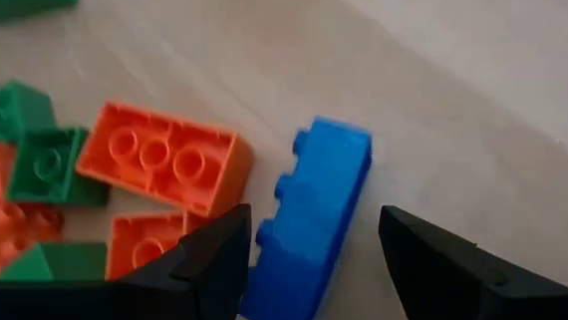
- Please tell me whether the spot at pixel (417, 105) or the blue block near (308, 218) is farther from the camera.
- The spot at pixel (417, 105)
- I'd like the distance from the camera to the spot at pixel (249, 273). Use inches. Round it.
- 4 inches
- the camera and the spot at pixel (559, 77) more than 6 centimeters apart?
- Yes
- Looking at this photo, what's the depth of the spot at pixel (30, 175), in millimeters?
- 143 millimeters
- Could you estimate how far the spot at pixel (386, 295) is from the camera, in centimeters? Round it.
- 11 centimeters
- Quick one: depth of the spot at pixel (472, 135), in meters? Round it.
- 0.12 meters
